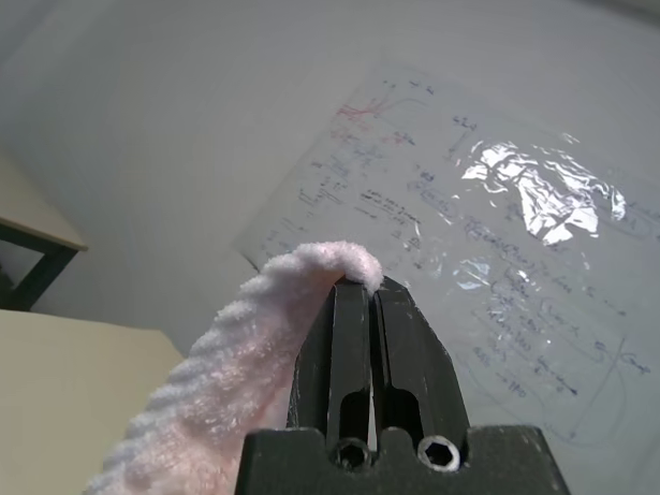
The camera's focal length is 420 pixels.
What's nearer the camera in this picture, the whiteboard at pixel <487, 238> or point <144, 85>?
That would be the whiteboard at pixel <487, 238>.
What's nearer the camera in this picture, point <585, 365> or point <40, 47>?
That would be point <585, 365>.
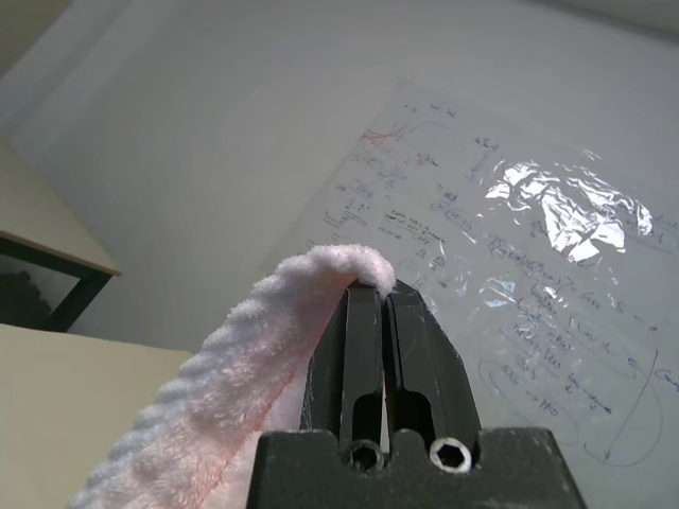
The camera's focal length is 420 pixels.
What's nearer the camera in this picture, point <46, 30> or the whiteboard at pixel <510, 245>?
That would be the whiteboard at pixel <510, 245>.
What's nearer the camera in this picture, point <573, 409> or point <579, 84>?
That would be point <573, 409>.
